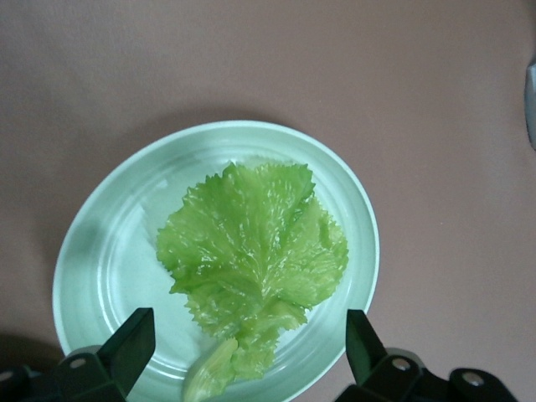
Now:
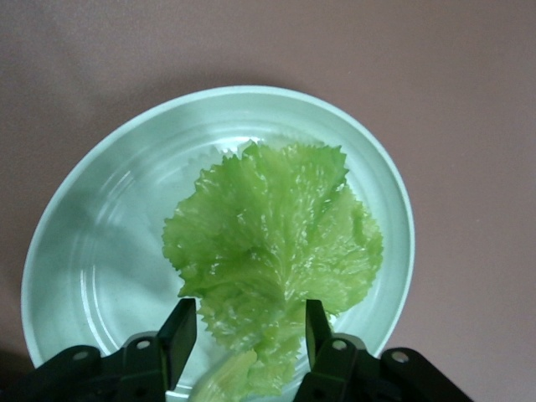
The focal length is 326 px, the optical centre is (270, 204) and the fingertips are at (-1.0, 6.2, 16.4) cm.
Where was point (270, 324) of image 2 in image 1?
[249, 317]
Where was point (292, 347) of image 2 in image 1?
[271, 337]
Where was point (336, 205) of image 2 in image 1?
[305, 214]
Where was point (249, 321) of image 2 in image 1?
[229, 312]
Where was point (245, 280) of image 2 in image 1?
[227, 279]
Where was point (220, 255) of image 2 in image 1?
[205, 257]
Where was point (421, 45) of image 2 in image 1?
[384, 76]
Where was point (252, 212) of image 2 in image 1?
[231, 221]
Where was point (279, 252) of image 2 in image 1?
[255, 255]
